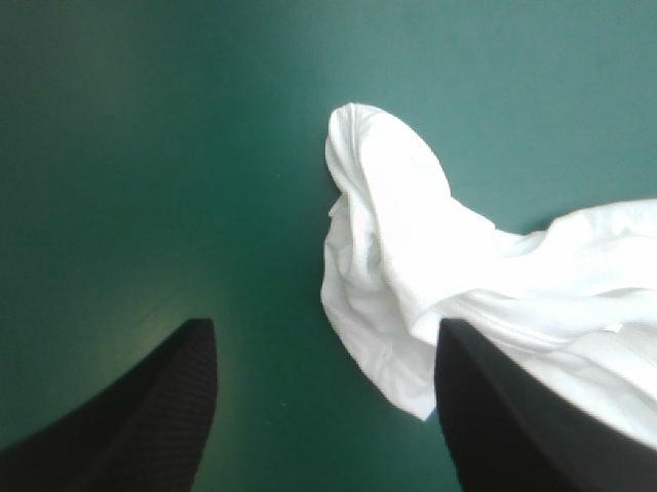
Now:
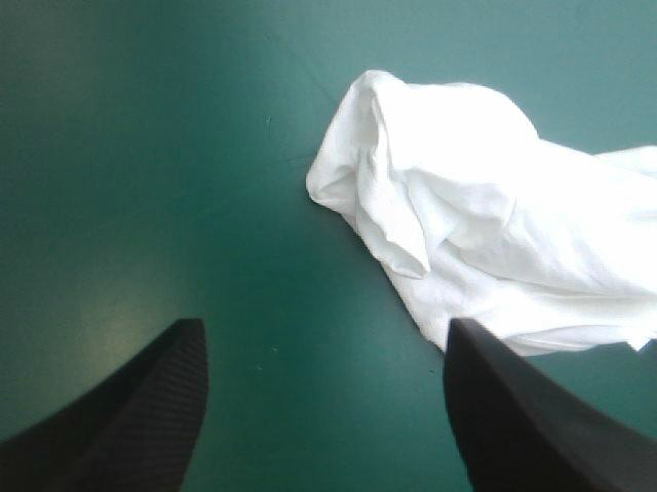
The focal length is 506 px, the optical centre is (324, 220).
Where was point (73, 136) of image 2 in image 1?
[97, 194]
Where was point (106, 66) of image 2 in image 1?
[129, 127]
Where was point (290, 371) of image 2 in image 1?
[297, 429]
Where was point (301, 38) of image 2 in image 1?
[313, 99]
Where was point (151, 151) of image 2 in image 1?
[168, 208]
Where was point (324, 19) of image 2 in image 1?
[336, 81]
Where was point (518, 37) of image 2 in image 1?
[531, 96]
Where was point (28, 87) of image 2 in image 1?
[58, 148]
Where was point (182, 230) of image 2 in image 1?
[195, 284]
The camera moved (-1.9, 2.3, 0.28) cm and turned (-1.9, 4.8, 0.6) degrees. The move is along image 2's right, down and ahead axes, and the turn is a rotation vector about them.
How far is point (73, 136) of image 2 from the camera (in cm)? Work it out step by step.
In image 1: (97, 194)
Lens distortion: small
Without the rotation = (97, 194) rotated by (1.9, -4.8, -0.6) degrees = (43, 178)
Parallax in y = 178 - 136 = 42 px
Pixels from centre = 178 - 220 = -42 px
Depth = (focal length * move down - pixels from centre * move ahead) / parallax = (506 * 2.3 - (-42) * 0.28) / 42 = (1163.8 - (-11.76)) / 42 = 1175.56 / 42 = 28.0 cm
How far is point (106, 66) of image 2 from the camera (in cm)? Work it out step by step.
In image 1: (129, 127)
Lens distortion: small
Without the rotation = (129, 127) rotated by (1.9, -4.8, -0.6) degrees = (76, 108)
Parallax in y = 108 - 66 = 42 px
Pixels from centre = 108 - 220 = -112 px
Depth = (focal length * move down - pixels from centre * move ahead) / parallax = (506 * 2.3 - (-112) * 0.28) / 42 = (1163.8 - (-31.36)) / 42 = 1195.16 / 42 = 28.5 cm
